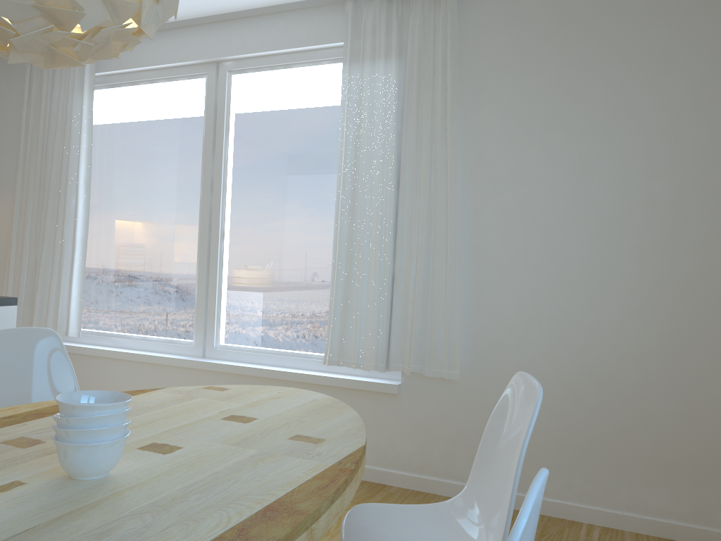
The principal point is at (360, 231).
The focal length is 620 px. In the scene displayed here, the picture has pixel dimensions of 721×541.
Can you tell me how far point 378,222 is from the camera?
3.34 meters

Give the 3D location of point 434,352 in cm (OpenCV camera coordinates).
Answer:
(38, 62, 320)

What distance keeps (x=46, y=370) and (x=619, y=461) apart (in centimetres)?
251

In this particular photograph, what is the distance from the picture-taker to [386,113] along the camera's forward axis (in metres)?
3.41

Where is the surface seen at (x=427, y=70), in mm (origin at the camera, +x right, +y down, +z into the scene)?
(361, -860, 3343)

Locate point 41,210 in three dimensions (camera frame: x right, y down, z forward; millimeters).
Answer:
(-2285, -144, 4459)

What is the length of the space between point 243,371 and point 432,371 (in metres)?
1.20

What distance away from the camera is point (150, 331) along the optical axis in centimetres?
421

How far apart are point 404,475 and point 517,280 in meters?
1.20

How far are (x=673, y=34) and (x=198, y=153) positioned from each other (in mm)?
2840

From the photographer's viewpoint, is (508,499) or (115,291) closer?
(508,499)

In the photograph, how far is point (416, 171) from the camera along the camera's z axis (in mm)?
3318

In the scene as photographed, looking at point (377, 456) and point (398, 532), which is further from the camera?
point (377, 456)

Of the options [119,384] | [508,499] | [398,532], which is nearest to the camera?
[508,499]

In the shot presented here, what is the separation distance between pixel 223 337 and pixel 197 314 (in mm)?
232

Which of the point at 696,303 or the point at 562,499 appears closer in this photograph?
the point at 696,303

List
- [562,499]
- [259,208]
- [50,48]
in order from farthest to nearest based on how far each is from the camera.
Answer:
[259,208] > [562,499] > [50,48]

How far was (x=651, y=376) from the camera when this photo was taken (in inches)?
113

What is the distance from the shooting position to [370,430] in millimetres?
3415

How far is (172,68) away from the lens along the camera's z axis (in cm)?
422

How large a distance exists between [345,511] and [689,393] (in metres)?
1.67

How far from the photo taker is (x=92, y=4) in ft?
4.07

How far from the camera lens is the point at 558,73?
3.12 meters
